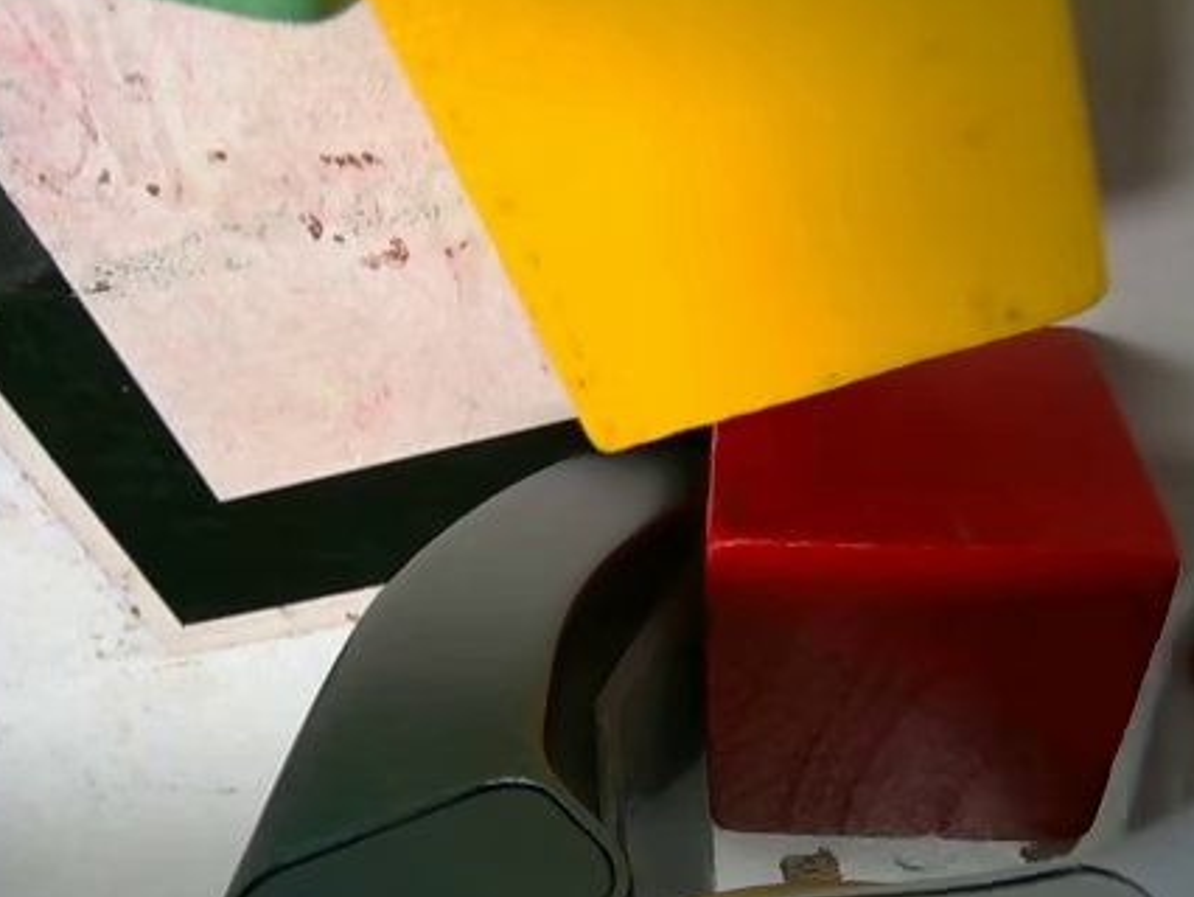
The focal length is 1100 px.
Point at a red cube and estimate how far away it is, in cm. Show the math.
Pixel: (943, 564)
Edge pixels: (707, 585), (1172, 585)
Span in pixels = 1172 - 707 = 465 px
True span ~ 3.8 cm
Depth = focal length * true span / span in pixels = 1100 * 3.8 / 465 = 9.0 cm
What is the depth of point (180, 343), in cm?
12.9
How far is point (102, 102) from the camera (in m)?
0.11
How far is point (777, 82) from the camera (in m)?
0.07
